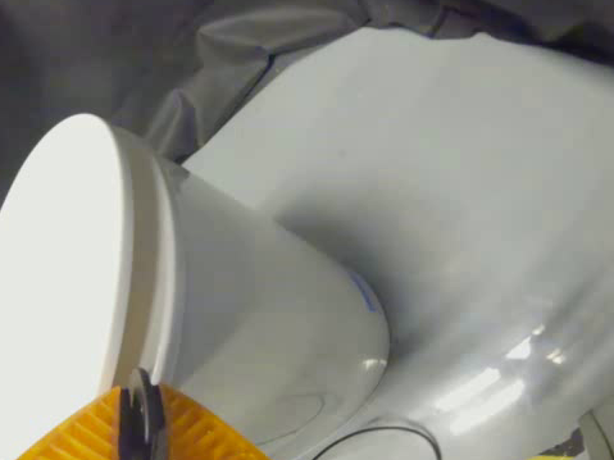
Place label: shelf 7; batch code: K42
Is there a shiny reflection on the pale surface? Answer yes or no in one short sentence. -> Yes, bright reflections show on the pale surface.
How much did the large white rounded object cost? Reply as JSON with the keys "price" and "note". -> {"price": null, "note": "The photo can't show what it cost."}
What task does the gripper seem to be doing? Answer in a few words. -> Handling a white, round-topped object
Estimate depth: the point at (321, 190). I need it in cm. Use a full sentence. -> The point at (321, 190) appears at a camera distance of 61.1 centimeters.
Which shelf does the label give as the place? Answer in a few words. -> Shelf 7
